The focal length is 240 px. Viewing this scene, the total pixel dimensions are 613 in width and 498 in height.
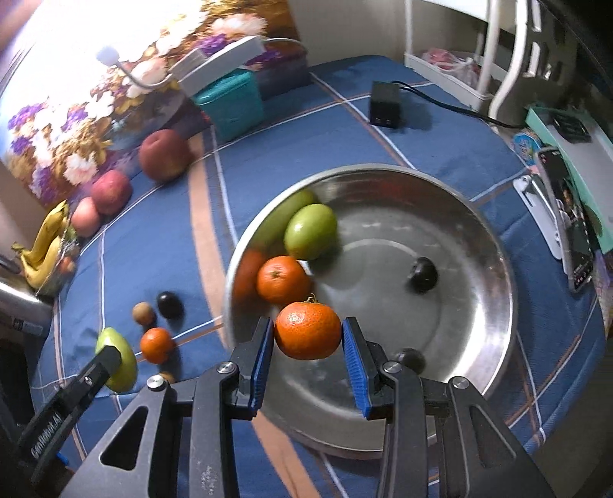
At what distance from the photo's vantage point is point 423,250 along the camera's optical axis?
0.620 ft

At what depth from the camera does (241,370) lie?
8.1 centimetres

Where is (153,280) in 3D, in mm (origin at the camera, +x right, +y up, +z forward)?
(-175, -20, 230)

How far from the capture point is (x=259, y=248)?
0.632ft

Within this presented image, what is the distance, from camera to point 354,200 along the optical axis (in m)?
0.206

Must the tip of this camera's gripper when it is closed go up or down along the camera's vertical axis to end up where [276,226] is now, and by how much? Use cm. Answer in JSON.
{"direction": "up", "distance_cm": 6.8}

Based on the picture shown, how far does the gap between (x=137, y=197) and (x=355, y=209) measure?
0.330 metres

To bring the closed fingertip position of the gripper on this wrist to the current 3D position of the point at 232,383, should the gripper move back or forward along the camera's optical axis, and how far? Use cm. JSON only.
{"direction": "back", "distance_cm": 5.3}

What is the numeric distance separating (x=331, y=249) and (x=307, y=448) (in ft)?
0.568

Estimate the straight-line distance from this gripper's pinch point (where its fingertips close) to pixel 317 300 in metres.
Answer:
0.064

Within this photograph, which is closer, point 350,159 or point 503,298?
point 503,298

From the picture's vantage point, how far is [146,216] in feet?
0.886

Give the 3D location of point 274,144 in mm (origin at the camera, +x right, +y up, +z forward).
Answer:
(-38, 148, 265)

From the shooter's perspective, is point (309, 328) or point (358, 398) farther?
point (309, 328)

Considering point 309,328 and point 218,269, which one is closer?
point 309,328

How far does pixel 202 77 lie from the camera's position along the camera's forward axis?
0.663 feet

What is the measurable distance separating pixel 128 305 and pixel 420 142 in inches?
16.12

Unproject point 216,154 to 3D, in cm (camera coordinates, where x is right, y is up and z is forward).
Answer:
(-12.1, 14.9, 28.1)

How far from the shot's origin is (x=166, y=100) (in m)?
0.251

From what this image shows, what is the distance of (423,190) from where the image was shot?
18.2cm

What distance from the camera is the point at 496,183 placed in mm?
196

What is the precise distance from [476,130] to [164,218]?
0.444 m

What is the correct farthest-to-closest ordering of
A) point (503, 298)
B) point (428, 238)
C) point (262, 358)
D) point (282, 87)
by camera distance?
point (282, 87) → point (428, 238) → point (503, 298) → point (262, 358)

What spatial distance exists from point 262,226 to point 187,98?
0.920 feet

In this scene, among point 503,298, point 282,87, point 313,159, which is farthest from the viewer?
point 282,87

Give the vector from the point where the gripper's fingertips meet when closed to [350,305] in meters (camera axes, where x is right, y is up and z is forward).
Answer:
(0.035, 0.002, 0.057)

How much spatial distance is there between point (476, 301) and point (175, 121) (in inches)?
18.09
